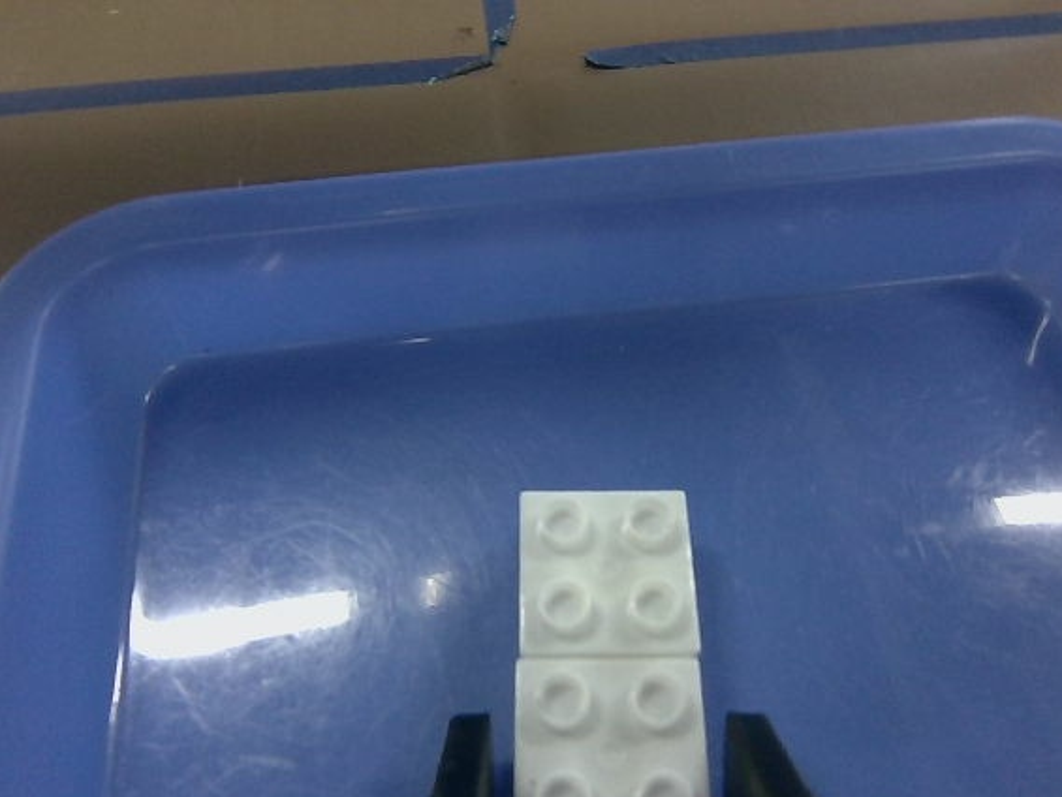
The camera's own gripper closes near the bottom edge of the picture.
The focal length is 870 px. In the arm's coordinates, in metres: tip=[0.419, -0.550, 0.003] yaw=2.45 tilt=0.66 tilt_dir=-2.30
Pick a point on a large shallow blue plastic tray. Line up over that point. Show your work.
Large shallow blue plastic tray: pixel (51, 470)
Going straight down, the gripper lands at: (607, 765)
Offset right in the picture ≈ -0.109 m
Offset up in the picture ≈ 0.054 m
Picture right, in the arm's axes = (cos(yaw), sin(yaw)) = (cos(2.45), sin(2.45)) = (-0.770, 0.638)
Picture up, in the arm's axes = (-sin(yaw), cos(yaw)) = (-0.638, -0.770)
Move = offset right × picture right + offset up × picture up = -0.109 × (-0.770, 0.638) + 0.054 × (-0.638, -0.770) = (0.049, -0.111) m
New position = tip + move = (0.419, -0.550) + (0.049, -0.111) = (0.468, -0.661) m
Distance to move = √(0.049² + (-0.111)²) = 0.121 m
Lined up before moving (within 0.02 m)? 0.121 ≥ 0.02, so no
